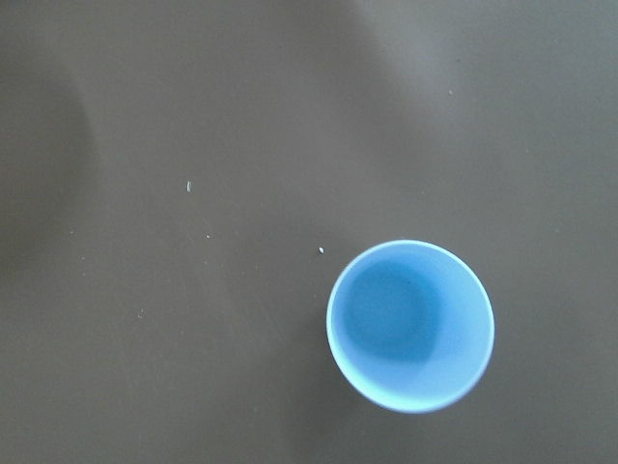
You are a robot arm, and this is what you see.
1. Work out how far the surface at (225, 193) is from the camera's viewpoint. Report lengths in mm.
About 306 mm.
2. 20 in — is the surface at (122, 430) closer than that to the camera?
Yes.
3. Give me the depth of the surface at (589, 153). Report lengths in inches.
About 11.8 in.
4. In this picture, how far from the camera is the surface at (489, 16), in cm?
About 31.5 cm.
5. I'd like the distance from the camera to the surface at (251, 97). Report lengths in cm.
About 31.4 cm.
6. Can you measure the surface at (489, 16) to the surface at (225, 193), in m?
About 0.222 m.
